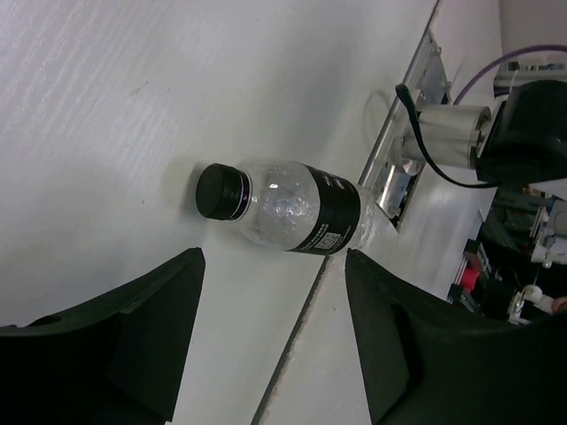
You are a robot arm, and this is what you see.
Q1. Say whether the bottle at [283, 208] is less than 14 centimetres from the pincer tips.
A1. Yes

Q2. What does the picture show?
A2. A clear plastic bottle with a black cap and black label lies on a pale surface in front of two dark gripper fingers, with cables and equipment at the right.

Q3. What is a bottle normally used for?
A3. It is used for holding drinks or other liquids.

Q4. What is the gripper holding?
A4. Nothing

